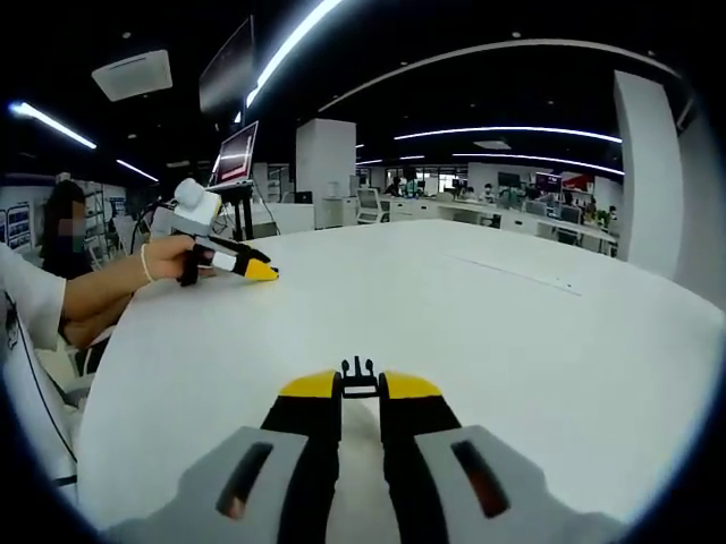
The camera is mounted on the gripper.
I want to know how far the surface at (311,188) is from the camera. A rough figure will do. Say it as you would aloud.
Answer: four hundred eighty-four centimetres
What's the difference between how far the surface at (335,190) is and how far the surface at (211,282) is from the camera? A rough figure will do. Say it as you would aloud.
Answer: four hundred forty-one centimetres
How far off is the surface at (424,366) from whoever took this picture? A rough figure will do. Say it as you would aloud.
Answer: seventeen centimetres
What depth does the camera see the surface at (437,204) at? A rough figure will do. Say it as you would aloud.
Answer: two hundred sixty-five centimetres
How far away does the surface at (271,353) sit from the point where this was shot? A rough figure will do. Say it as you would aloud.
Answer: eighteen centimetres
If I'm looking through this camera, how far away is the surface at (230,452)? A rough figure will do. Say it as you would aloud.
Answer: four centimetres
